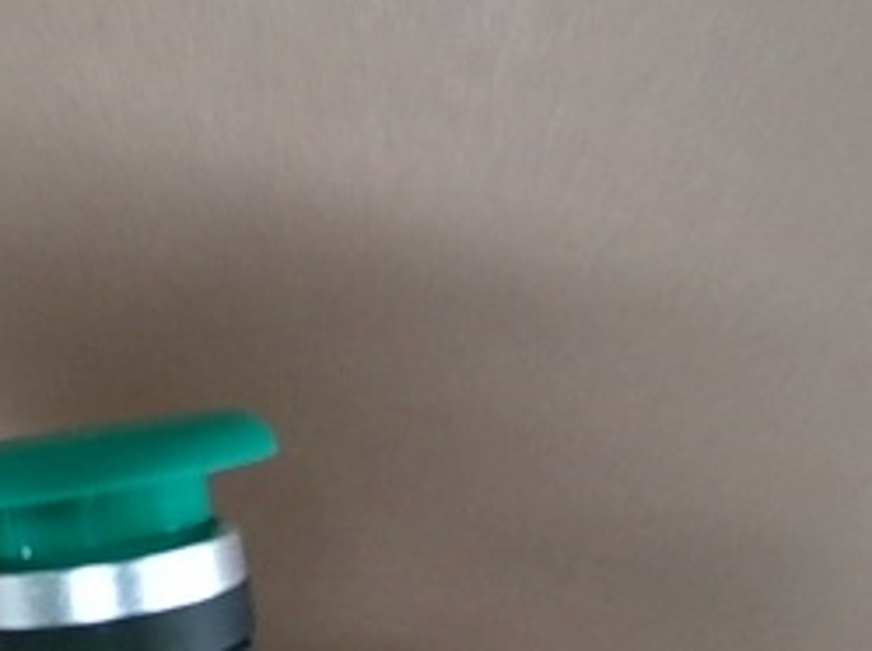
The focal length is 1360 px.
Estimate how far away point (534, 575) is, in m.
0.240
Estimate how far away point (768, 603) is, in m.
0.241
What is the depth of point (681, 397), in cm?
23.3
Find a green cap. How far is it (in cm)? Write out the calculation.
Location: (85, 495)
Edges: (84, 432), (102, 561)
Size in pixels = √((102 - 84)² + (561 - 432)²) = 130 px
Physical size ≈ 1.3 cm
Distance from the camera = focal length × physical size / size in pixels = 1360 × 1.3 / 130 = 13.6 cm
